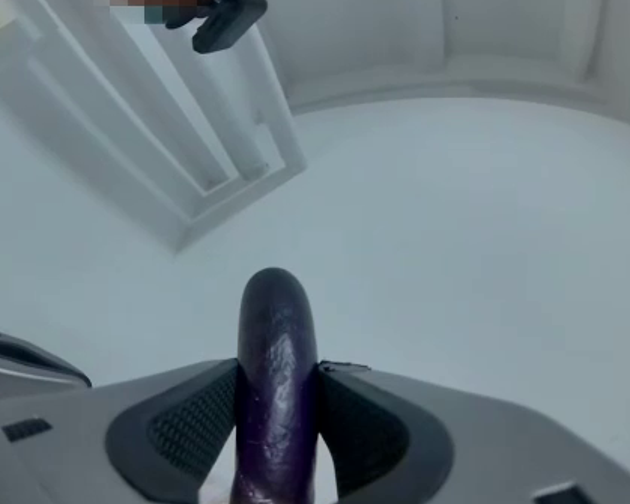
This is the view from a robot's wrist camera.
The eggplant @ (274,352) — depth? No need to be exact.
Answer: 10 centimetres
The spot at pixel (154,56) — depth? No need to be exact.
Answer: 52 centimetres
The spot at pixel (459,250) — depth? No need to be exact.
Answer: 62 centimetres
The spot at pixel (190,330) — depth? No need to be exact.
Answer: 68 centimetres
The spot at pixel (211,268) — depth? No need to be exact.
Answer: 79 centimetres
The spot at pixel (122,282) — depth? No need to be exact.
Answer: 62 centimetres
